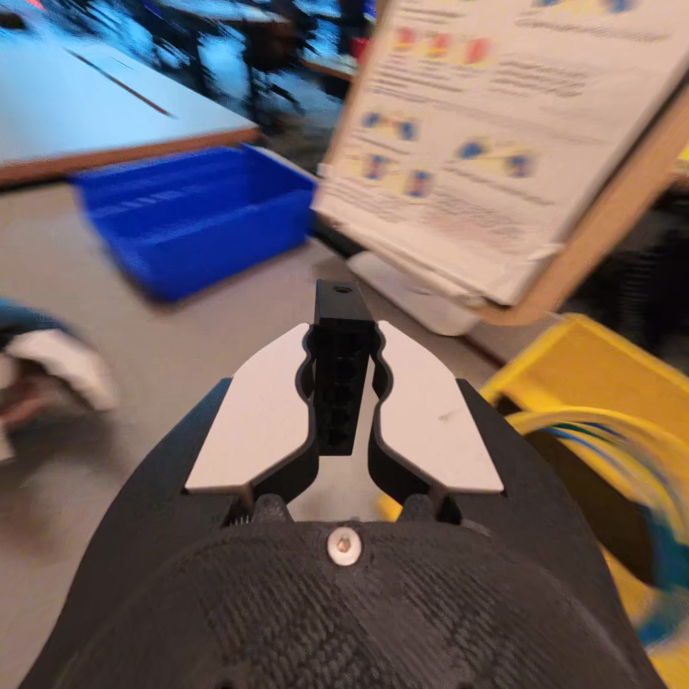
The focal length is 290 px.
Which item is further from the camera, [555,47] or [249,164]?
[249,164]

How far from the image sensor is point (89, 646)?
40 mm

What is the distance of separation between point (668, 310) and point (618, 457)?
1816 mm

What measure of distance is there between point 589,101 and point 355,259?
331mm

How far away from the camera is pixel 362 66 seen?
0.35 meters

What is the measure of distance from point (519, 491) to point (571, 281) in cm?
30.5

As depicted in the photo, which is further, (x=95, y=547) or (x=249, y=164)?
(x=249, y=164)

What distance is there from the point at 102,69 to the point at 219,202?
0.98m

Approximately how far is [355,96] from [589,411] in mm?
424

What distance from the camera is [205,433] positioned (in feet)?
0.24

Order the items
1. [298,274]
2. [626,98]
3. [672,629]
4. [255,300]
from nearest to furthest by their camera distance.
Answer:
1. [672,629]
2. [626,98]
3. [255,300]
4. [298,274]

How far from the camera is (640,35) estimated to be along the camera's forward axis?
0.764ft

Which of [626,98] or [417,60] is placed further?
[417,60]

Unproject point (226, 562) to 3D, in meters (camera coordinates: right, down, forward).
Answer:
(-0.020, 0.036, 0.048)

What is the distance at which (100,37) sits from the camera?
4.09m

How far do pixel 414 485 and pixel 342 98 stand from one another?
236.5 centimetres

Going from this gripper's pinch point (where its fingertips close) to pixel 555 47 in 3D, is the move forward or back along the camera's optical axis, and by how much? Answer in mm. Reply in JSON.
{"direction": "forward", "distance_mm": 115}

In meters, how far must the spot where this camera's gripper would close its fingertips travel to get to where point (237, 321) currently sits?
0.30

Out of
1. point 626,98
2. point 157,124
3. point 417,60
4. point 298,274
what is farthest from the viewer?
point 157,124

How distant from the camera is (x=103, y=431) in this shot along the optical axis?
29.3 cm

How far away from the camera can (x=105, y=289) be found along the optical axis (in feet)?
1.36

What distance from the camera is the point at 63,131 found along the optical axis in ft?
2.07

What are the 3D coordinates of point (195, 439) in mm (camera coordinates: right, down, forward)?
(-38, 24, 73)

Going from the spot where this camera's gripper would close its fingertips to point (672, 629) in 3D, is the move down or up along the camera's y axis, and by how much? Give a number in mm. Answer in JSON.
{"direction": "down", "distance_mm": 199}

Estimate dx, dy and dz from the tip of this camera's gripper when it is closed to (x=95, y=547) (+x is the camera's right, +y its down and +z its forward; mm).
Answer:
(-46, 45, -92)

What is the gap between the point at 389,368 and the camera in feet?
0.32

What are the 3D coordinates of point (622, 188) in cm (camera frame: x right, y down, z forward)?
(24.4, -13.7, 25.4)
